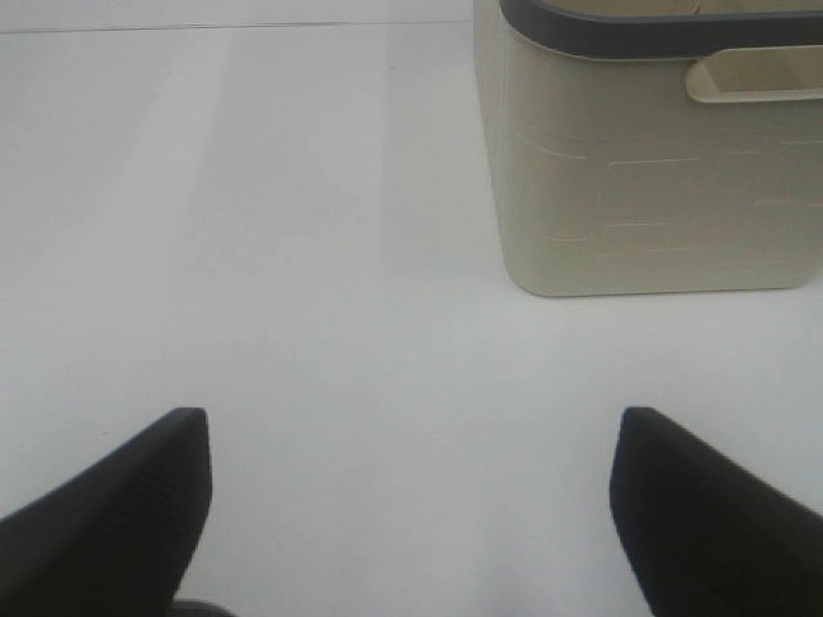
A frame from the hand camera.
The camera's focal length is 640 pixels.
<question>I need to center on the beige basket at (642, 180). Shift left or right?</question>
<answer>right</answer>
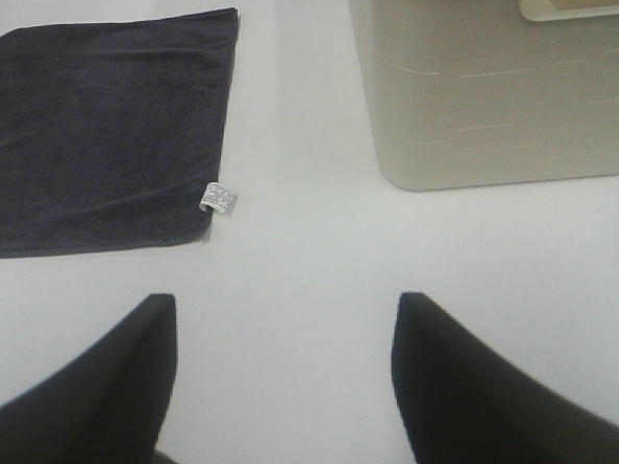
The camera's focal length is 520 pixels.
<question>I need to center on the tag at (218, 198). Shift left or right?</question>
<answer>left</answer>
